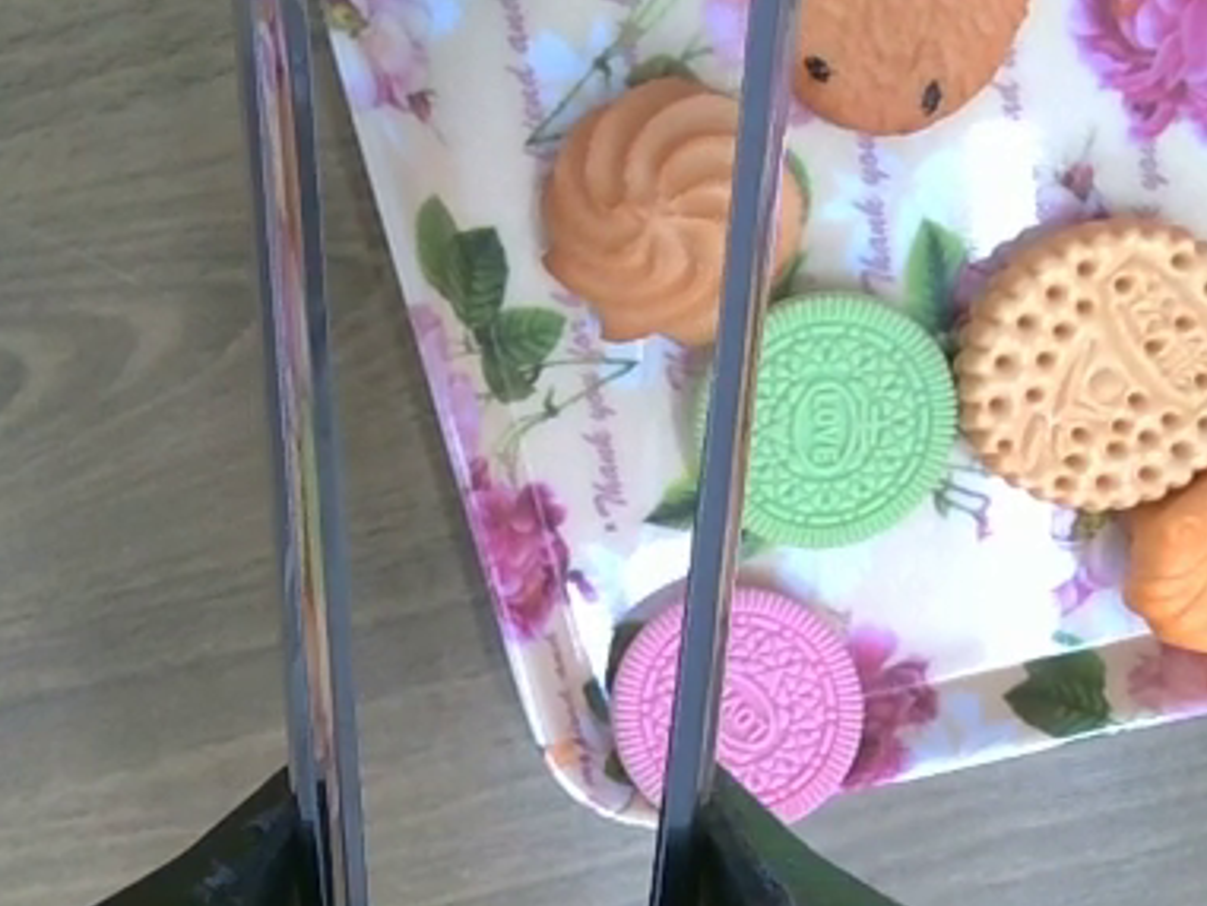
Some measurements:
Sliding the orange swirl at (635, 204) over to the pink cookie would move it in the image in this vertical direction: down.
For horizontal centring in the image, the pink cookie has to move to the left.
